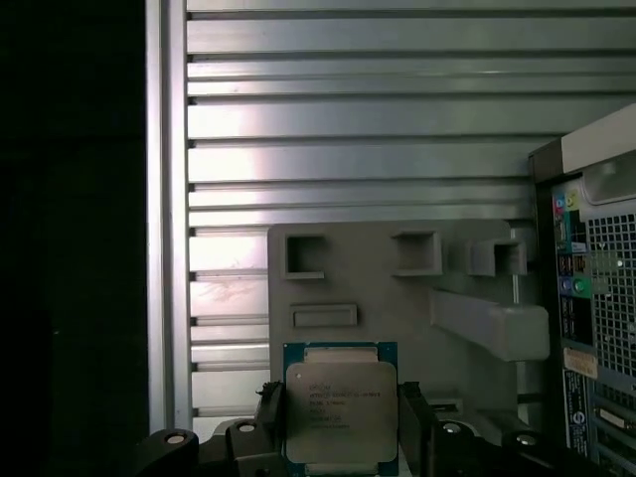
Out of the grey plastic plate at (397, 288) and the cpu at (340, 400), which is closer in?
The cpu.
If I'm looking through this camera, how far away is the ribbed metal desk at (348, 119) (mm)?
360 millimetres.
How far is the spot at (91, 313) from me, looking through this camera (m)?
1.153 metres.
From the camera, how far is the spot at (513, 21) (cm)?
36.9 centimetres.
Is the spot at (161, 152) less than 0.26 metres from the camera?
No.
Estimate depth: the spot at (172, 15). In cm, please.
36.1 centimetres.
